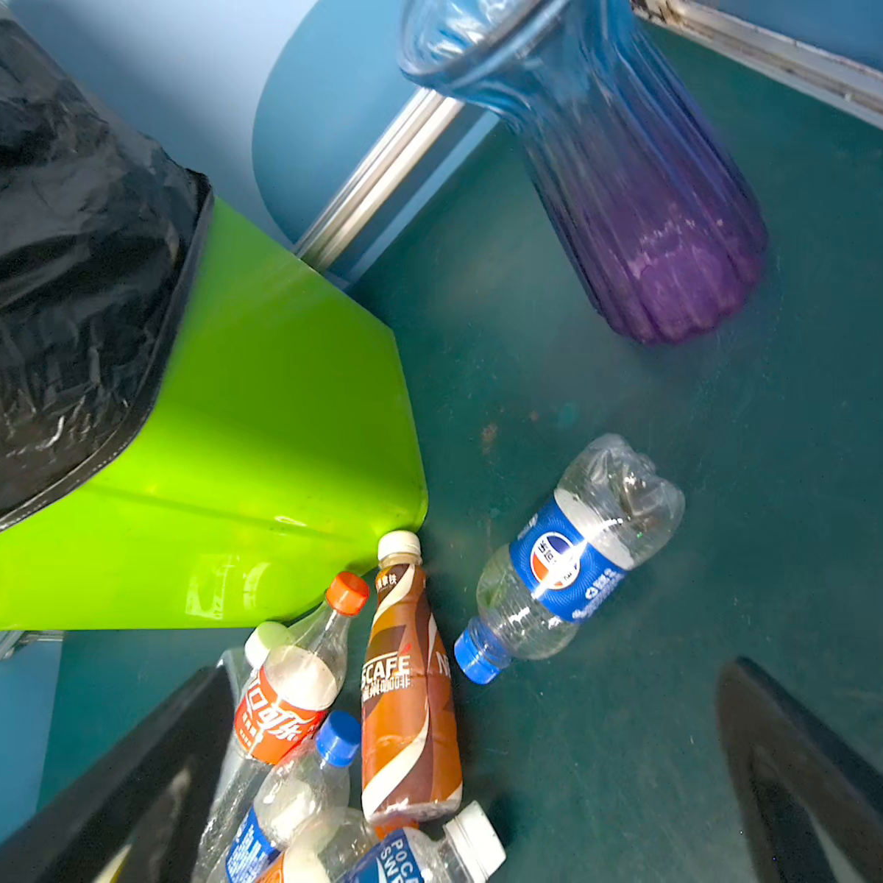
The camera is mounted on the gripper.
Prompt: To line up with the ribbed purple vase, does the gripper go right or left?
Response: Right

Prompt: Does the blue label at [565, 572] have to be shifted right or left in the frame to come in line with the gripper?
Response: Left

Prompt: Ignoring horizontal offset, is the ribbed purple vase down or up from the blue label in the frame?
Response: Up

